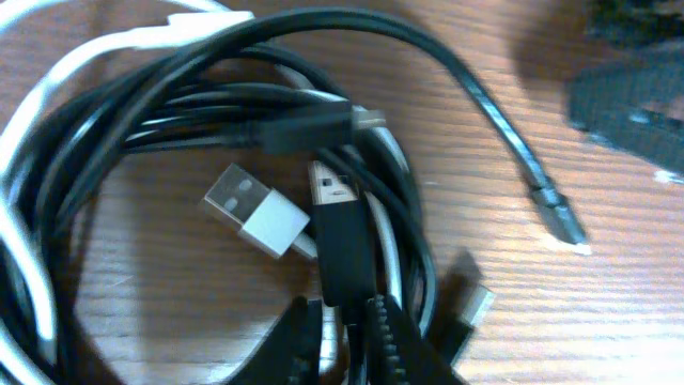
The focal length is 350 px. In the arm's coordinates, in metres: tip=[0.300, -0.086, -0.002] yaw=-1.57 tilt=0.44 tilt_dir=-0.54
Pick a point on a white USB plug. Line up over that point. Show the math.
White USB plug: pixel (241, 202)
Spot straight below the gripper: (341, 315)
Gap right in the image ≈ -0.027 m
Gap up in the image ≈ 0.031 m
Image right, in the arm's axes = (cos(yaw), sin(yaw)) = (cos(-1.57), sin(-1.57)) = (0.001, -1.000)
Image up, in the arm's axes = (-sin(yaw), cos(yaw)) = (1.000, 0.001)
Move = gap right · image right + gap up · image up = -0.027 · (0.001, -1.000) + 0.031 · (1.000, 0.001) = (0.031, 0.027) m
New position = tip + move = (0.300, -0.086) + (0.031, 0.027) = (0.331, -0.059) m
Distance to move = √(0.031² + 0.027²) = 0.041 m
Lined up already (within 0.02 m)? 0.041 ≥ 0.02, so no
